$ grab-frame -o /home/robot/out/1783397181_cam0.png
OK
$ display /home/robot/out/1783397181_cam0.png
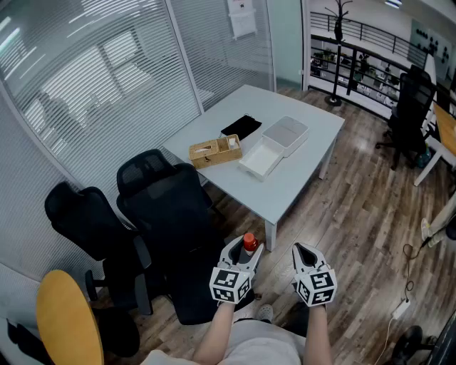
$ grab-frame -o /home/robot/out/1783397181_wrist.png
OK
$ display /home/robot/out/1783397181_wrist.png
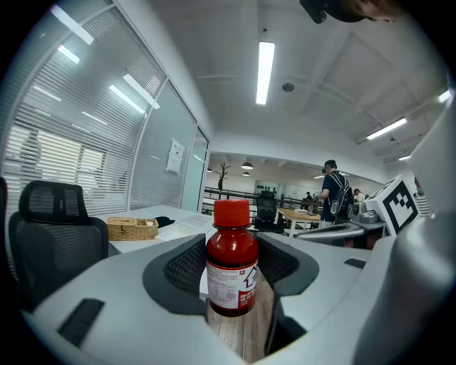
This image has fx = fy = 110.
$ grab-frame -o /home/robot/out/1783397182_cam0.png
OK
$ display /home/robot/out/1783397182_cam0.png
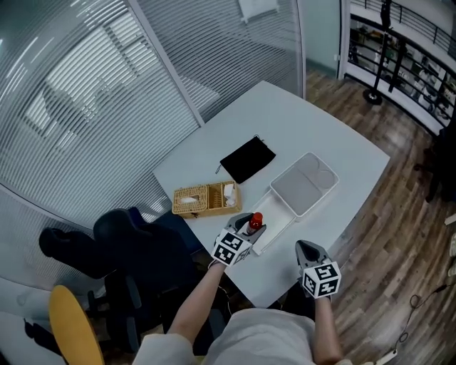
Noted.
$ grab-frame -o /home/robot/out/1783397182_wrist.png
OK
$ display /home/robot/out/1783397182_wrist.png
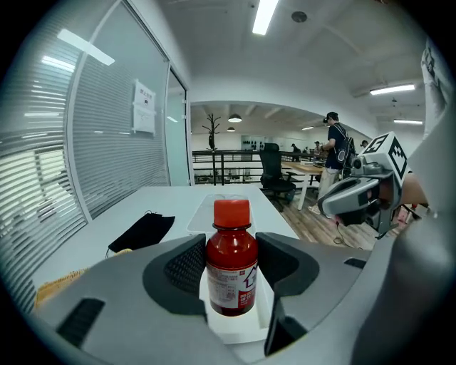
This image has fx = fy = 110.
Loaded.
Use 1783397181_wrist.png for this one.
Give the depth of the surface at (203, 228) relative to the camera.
72.4 cm
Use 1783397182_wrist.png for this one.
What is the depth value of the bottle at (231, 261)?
6.9 cm
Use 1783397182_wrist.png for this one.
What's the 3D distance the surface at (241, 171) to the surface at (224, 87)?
209.7 cm
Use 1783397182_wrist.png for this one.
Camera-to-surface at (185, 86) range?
157.4 cm
